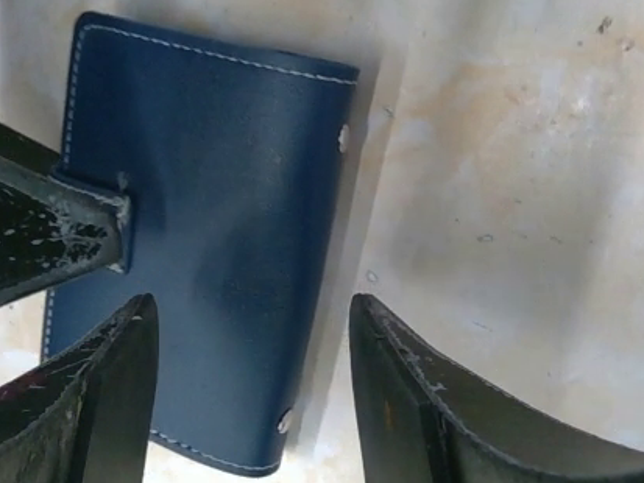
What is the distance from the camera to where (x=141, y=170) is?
0.160 metres

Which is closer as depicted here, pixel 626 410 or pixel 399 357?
pixel 399 357

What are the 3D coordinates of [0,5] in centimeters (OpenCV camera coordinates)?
(-10.2, -7.5, 20.3)

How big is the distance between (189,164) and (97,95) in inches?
1.20

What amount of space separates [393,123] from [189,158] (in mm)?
48

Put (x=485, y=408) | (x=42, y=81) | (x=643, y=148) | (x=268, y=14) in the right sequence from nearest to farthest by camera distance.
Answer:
1. (x=485, y=408)
2. (x=643, y=148)
3. (x=268, y=14)
4. (x=42, y=81)

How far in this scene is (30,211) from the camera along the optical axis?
0.448 feet

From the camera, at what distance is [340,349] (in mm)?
171

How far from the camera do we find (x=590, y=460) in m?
0.066

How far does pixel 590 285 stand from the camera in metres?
0.142

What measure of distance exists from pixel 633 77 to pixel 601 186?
0.022m

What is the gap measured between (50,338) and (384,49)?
0.397ft

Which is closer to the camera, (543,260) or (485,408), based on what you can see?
(485,408)

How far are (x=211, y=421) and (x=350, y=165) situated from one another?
0.073 m

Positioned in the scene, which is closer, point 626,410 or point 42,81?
point 626,410

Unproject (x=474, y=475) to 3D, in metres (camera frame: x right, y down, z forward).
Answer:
(0.014, 0.022, 0.065)

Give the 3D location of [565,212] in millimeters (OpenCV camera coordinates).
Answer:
(49, -6, 142)

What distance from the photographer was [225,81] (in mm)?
148

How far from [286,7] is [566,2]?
6.3 centimetres

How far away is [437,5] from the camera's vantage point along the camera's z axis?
145 millimetres

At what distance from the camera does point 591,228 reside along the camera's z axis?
14.0cm

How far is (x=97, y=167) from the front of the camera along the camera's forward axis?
16.4 centimetres

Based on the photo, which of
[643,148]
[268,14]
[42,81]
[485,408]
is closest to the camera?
[485,408]
